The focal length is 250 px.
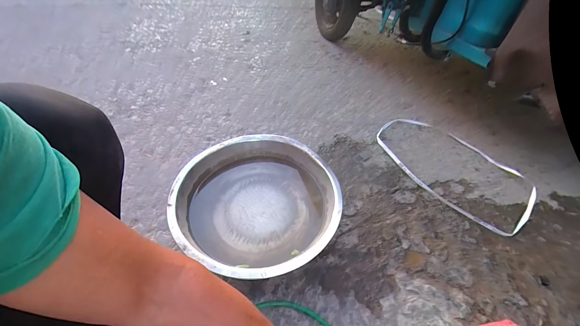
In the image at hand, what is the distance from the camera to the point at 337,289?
1.706 ft

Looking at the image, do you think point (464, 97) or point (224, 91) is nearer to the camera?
point (224, 91)

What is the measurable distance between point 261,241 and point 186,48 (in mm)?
1271

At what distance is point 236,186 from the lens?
2.139 feet

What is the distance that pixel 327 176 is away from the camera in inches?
23.93

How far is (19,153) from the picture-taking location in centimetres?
16.6

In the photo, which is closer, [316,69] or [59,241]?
[59,241]

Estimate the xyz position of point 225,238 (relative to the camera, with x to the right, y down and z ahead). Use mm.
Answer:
(-146, 171, 559)

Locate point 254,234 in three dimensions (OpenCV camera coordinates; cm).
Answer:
(-8.1, 16.3, 57.1)

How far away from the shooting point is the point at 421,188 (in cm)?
73.0

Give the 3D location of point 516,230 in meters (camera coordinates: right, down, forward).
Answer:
(0.585, 0.174, 0.642)

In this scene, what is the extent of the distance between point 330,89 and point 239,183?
0.71 m

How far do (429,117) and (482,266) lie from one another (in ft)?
2.04

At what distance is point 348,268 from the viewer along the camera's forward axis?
0.55 meters

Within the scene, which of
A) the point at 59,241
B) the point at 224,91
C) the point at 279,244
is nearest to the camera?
the point at 59,241

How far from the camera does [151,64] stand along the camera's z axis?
1189 millimetres

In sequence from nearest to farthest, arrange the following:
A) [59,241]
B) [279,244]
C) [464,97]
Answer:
1. [59,241]
2. [279,244]
3. [464,97]

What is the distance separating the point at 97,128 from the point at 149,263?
16.0 centimetres

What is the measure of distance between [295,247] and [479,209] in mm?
545

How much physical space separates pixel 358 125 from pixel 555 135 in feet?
2.23

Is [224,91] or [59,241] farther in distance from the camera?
[224,91]

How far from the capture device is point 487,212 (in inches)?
27.01

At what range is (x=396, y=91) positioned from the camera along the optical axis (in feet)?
3.77
